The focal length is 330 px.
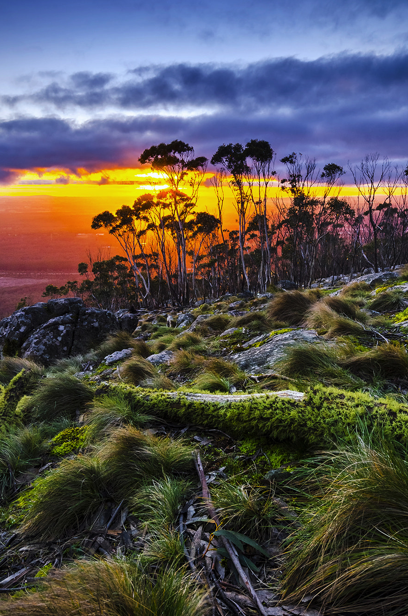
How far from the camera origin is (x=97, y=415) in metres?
3.26

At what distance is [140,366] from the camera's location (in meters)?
5.47

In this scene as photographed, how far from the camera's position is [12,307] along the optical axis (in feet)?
232

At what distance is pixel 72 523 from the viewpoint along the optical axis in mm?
2103

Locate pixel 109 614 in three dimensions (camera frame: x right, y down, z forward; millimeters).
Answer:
(-353, 1142, 1222)

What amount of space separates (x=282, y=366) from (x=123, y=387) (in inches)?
75.2

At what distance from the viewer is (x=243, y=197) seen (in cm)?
2770

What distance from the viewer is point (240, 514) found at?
1.78m

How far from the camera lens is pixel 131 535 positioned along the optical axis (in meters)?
1.92

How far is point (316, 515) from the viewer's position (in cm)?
165

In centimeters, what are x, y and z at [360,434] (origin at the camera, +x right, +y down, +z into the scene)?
(101, 82, 216)

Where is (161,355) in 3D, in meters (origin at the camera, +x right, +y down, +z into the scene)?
(-0.91, 1.01, 6.90)

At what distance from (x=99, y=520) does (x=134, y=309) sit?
19821 mm

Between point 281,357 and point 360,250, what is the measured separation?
152ft

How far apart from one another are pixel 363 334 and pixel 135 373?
11.7 feet

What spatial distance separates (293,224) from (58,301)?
3177cm

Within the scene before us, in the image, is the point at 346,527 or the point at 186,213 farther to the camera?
the point at 186,213

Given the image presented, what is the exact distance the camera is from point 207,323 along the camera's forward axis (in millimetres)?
9547

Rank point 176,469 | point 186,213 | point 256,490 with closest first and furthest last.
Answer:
point 256,490
point 176,469
point 186,213

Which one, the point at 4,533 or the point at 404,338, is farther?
the point at 404,338

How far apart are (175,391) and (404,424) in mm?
2167

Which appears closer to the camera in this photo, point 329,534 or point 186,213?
point 329,534

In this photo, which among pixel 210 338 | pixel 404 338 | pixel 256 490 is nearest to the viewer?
pixel 256 490
